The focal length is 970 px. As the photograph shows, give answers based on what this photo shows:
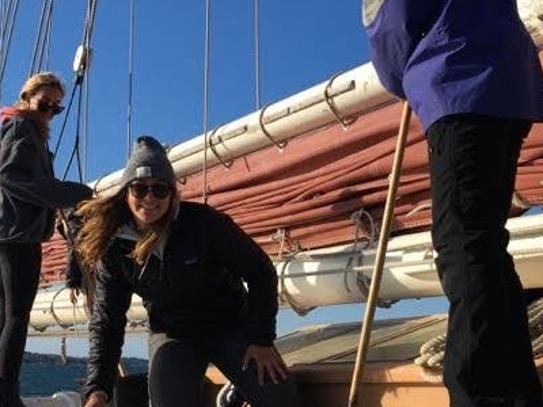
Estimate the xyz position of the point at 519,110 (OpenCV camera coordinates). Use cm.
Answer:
(55, -21, 220)

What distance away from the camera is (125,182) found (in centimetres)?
328

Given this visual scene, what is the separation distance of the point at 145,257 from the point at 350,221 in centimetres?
99

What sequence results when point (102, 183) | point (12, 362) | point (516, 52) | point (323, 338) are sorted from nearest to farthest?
1. point (516, 52)
2. point (12, 362)
3. point (323, 338)
4. point (102, 183)

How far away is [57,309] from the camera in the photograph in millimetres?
6578

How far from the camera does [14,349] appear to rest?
3848mm

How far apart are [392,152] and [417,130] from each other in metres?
0.20

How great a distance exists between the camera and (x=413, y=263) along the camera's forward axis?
140 inches

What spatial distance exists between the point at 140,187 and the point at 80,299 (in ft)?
10.2

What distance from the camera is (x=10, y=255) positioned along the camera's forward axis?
3954mm

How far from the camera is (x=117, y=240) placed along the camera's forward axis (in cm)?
339

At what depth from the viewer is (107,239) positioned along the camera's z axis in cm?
333

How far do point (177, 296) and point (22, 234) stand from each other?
35.3 inches

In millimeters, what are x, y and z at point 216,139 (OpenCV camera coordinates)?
(-273, -320, 4786)

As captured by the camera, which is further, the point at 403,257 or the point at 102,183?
the point at 102,183

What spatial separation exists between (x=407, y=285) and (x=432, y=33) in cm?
156

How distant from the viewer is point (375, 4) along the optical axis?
231cm

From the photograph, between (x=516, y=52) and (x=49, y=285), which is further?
(x=49, y=285)

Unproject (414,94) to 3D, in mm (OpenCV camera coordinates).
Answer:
(334, -257, 2284)

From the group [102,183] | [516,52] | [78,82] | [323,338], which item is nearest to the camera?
[516,52]

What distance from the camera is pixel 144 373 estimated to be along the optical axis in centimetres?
410

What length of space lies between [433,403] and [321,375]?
60cm

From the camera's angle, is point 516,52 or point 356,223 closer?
point 516,52
